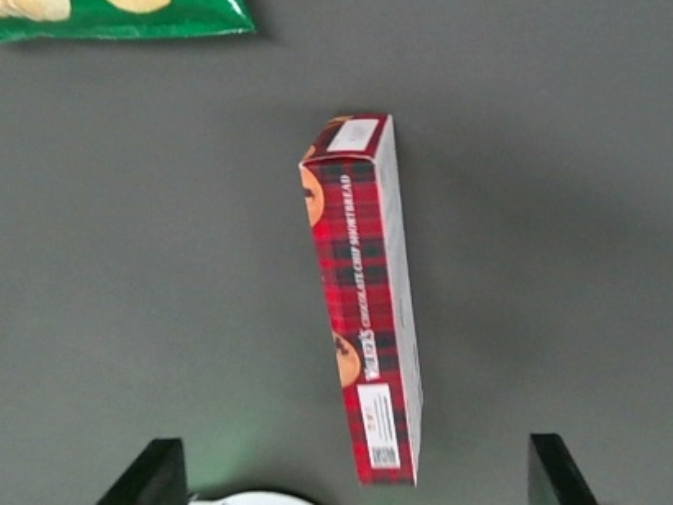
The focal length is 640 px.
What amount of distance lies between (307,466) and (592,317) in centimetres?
27.8

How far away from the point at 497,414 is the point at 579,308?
116 millimetres

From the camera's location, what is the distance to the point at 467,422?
507 millimetres

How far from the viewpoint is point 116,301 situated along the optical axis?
510 millimetres

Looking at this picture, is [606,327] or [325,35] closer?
[325,35]

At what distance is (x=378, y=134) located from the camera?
0.36m

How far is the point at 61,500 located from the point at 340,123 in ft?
1.59

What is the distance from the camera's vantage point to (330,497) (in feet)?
1.90

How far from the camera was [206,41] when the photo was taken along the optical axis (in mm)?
397

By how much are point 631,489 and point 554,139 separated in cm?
31.7

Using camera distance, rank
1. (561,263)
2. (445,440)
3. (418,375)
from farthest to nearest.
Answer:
1. (445,440)
2. (418,375)
3. (561,263)

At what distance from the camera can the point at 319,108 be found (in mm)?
404

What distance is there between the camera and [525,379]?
47.6 cm

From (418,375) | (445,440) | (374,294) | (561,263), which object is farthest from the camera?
(445,440)

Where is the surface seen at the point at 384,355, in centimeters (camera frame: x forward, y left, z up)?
(39.1, -3.0, -6.3)

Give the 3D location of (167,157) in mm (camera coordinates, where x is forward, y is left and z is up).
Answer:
(441, 113, 65)

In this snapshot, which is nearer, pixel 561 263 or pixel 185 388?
pixel 561 263

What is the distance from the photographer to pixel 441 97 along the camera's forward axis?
0.39 meters

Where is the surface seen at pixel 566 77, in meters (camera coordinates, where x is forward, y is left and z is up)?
(0.366, -0.138, 0.105)

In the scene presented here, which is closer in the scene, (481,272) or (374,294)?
(374,294)

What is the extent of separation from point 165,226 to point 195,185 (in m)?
0.04

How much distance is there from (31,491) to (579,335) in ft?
1.75

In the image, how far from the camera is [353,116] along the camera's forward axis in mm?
399
